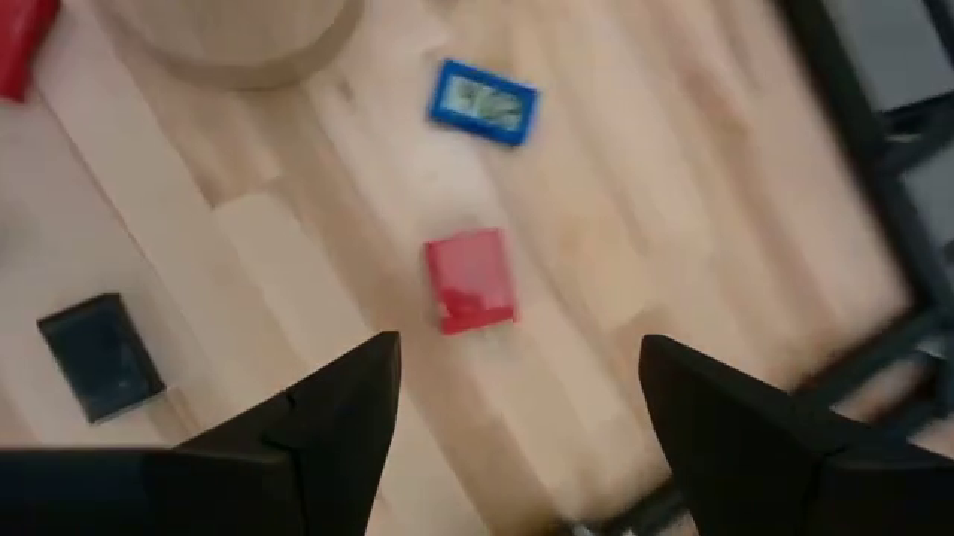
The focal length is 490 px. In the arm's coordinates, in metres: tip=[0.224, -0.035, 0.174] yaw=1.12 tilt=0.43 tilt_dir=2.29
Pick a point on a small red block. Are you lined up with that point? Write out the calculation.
Small red block: pixel (473, 280)
Spot straight below the gripper: (444, 312)
Error right in the picture ≈ 0.016 m
Error up in the picture ≈ 0.017 m
Picture right, in the arm's axes = (cos(yaw), sin(yaw)) = (cos(1.12), sin(1.12)) = (0.436, 0.900)
Picture up, in the arm's axes = (-sin(yaw), cos(yaw)) = (-0.900, 0.436)
Move = error right · picture right + error up · picture up = 0.016 · (0.436, 0.900) + 0.017 · (-0.900, 0.436) = (-0.008, 0.022) m
New position = tip + move = (0.224, -0.035) + (-0.008, 0.022) = (0.216, -0.013) m
Length of the move = √((-0.008)² + 0.022²) = 0.023 m
Lined up (within 0.02 m)? 0.023 ≥ 0.02, so no
